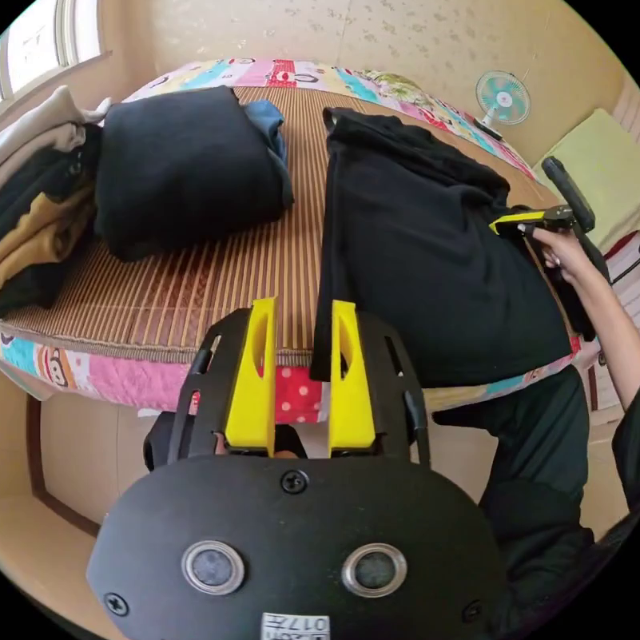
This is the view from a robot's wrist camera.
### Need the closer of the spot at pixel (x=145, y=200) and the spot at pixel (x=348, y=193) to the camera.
the spot at pixel (x=145, y=200)

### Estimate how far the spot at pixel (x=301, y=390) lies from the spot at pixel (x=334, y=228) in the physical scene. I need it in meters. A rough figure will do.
0.15 m

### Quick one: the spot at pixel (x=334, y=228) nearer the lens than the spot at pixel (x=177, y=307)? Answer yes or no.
no

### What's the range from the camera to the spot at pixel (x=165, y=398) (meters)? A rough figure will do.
0.15 m

